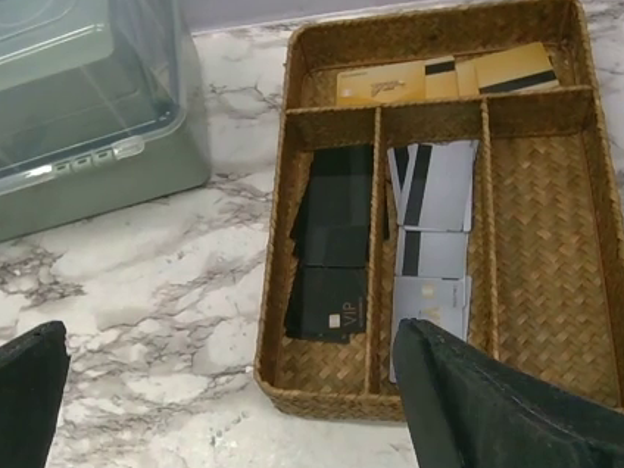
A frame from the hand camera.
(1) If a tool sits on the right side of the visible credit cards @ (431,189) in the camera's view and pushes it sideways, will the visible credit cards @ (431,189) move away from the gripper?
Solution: no
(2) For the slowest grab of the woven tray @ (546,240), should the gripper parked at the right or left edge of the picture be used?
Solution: left
